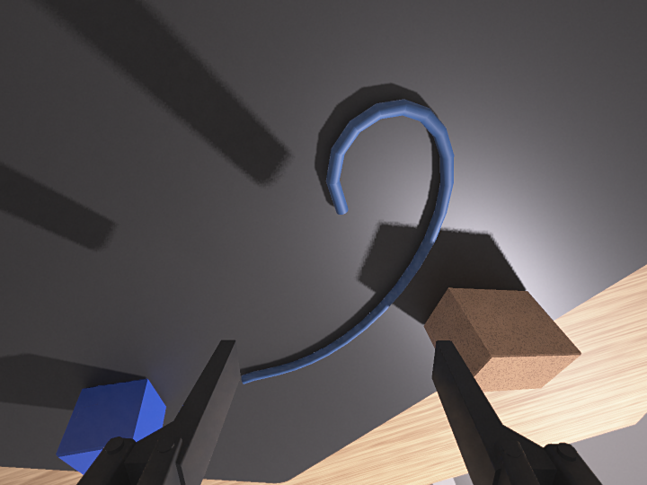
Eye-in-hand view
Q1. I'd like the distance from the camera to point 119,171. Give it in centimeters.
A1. about 12.5 centimetres

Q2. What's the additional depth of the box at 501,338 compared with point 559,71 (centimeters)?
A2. about 5.0 centimetres

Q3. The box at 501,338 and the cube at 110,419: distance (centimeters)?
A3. about 22.7 centimetres

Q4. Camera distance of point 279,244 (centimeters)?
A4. about 16.0 centimetres

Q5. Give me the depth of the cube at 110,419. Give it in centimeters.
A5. about 19.0 centimetres

